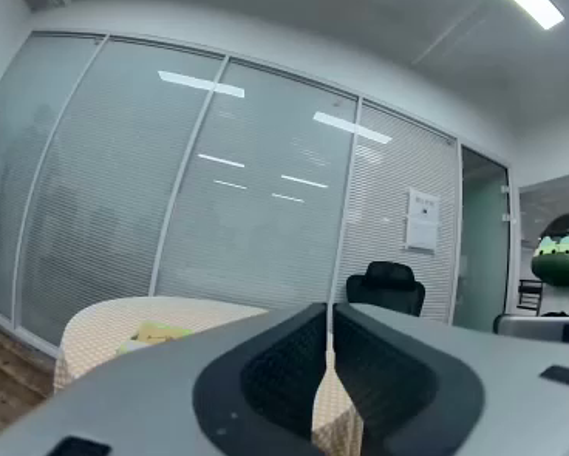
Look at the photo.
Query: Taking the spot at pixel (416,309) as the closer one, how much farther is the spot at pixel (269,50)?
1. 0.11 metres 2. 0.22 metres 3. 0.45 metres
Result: 2.
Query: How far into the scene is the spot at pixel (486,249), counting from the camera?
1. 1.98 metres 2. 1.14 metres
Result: 1.
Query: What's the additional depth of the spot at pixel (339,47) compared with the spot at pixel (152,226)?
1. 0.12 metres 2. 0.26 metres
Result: 2.
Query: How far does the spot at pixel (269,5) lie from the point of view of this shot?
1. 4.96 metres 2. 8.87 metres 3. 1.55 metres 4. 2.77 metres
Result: 3.
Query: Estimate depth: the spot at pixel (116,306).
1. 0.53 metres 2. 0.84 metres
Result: 2.
